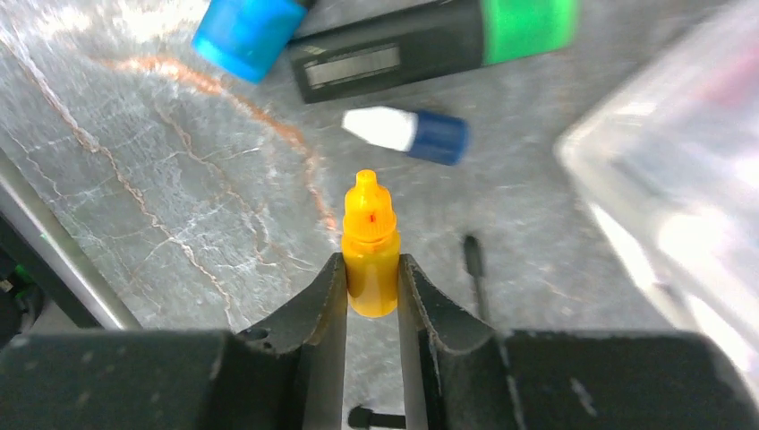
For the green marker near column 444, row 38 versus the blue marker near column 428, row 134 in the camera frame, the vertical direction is up.
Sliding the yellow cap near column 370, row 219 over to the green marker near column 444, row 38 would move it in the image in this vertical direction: up.
